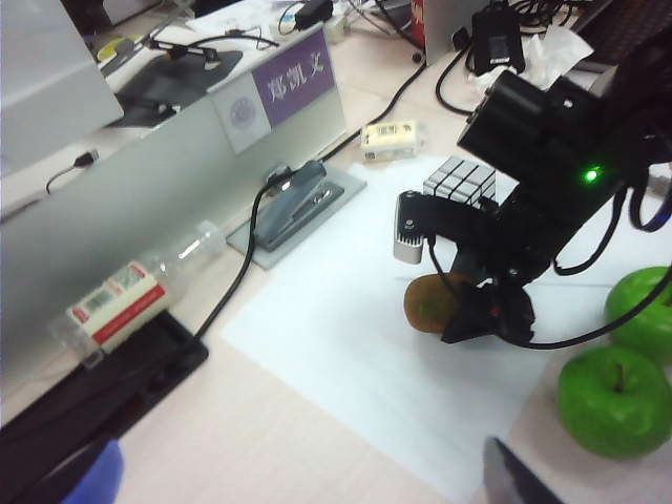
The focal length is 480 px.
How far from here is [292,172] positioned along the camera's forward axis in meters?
0.661

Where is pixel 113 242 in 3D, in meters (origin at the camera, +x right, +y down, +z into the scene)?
(-0.257, -0.012, 0.532)

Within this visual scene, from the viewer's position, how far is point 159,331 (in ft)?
1.727

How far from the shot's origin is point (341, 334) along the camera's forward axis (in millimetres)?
490

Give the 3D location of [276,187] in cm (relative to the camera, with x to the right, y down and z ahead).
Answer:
(-9.3, -9.0, 65.1)

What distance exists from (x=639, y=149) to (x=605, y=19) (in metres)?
0.602

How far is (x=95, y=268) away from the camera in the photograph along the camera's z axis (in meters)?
0.531

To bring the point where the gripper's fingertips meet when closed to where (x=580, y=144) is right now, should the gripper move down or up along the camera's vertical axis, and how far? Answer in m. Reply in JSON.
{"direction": "up", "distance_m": 0.107}

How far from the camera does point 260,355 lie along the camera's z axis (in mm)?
492

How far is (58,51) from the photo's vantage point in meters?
0.531

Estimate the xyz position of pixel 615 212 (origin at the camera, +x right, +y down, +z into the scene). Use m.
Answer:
(0.196, -0.029, 0.346)

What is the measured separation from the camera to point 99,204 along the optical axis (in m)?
0.501

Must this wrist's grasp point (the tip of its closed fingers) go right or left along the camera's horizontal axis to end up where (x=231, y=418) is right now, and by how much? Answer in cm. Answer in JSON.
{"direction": "left", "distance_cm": 9.8}

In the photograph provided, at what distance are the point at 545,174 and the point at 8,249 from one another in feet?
1.566

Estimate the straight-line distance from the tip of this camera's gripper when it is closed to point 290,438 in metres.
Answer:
0.360

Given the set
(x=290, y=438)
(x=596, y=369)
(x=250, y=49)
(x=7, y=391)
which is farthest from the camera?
(x=250, y=49)

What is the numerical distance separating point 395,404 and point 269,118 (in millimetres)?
380

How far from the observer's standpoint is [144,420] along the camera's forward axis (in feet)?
1.534

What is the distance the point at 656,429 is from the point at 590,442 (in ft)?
0.144

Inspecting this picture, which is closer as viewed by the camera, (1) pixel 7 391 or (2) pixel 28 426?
(2) pixel 28 426

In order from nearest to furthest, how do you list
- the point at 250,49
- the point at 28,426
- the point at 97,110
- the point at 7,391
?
the point at 28,426
the point at 7,391
the point at 97,110
the point at 250,49

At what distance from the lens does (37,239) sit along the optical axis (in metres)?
0.473

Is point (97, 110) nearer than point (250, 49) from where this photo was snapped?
Yes

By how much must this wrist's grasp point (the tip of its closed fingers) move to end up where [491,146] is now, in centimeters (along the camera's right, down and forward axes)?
(11.0, -11.1, 23.4)

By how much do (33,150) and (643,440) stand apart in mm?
656

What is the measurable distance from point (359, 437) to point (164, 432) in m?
0.188

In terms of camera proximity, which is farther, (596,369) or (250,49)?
(250,49)
